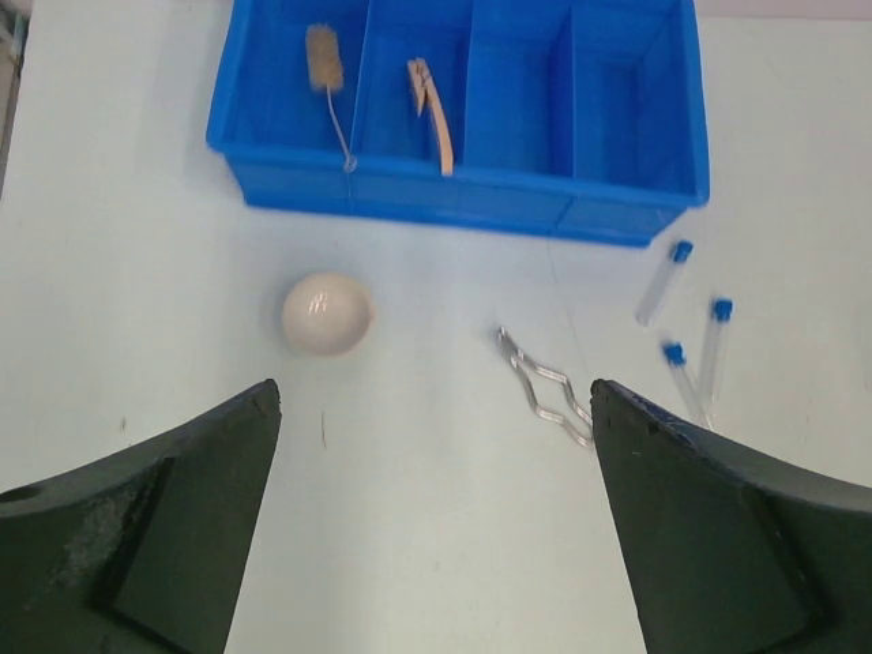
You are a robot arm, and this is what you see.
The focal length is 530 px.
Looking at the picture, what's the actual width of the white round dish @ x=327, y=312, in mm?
I'd say 65 mm.
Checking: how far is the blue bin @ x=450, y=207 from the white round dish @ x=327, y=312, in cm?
roughly 12.2 cm
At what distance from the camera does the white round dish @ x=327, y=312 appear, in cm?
Somewhere near 40.1 cm.
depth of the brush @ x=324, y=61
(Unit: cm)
The camera is 41.8 cm from the brush @ x=324, y=61.
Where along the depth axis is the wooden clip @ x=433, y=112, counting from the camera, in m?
About 0.386 m from the camera.
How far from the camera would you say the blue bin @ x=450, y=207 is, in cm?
Roughly 40.6 cm from the viewpoint.
